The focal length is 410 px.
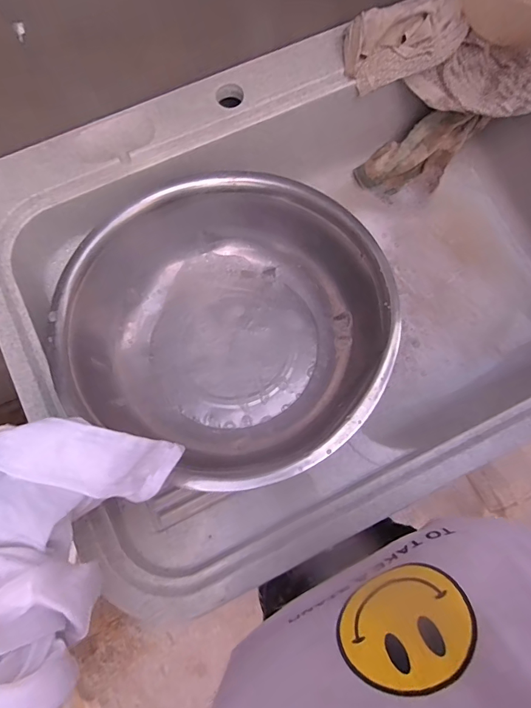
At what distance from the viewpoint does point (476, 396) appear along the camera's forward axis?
62.3 centimetres

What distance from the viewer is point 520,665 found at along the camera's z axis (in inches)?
7.66

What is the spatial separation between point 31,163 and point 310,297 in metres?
0.367

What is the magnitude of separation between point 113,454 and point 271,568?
0.233 metres

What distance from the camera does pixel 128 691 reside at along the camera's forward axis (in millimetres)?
1084

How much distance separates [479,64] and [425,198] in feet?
0.635

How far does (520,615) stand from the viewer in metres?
0.215

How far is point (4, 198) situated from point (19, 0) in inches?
7.67

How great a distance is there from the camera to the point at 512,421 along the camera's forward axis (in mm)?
447

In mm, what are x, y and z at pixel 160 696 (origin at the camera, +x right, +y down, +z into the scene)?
(-272, 888, 1059)

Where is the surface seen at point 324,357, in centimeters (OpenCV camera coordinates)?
(7.2, 0.4, 49.5)

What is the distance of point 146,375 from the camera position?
48.9 centimetres

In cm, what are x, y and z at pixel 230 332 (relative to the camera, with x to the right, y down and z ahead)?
(-4.4, -2.7, 51.3)

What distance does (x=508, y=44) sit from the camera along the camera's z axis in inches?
20.89

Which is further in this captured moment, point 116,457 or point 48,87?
point 48,87

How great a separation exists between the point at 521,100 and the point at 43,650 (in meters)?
0.758

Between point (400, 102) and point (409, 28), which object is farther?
point (400, 102)

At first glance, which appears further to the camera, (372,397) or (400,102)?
(400,102)

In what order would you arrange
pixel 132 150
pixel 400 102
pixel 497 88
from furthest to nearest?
pixel 400 102 → pixel 497 88 → pixel 132 150

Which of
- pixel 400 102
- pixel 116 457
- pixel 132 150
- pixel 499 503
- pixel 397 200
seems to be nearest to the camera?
pixel 116 457

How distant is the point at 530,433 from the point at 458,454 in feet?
0.282

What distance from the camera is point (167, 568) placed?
0.424m

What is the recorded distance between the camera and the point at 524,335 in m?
0.644
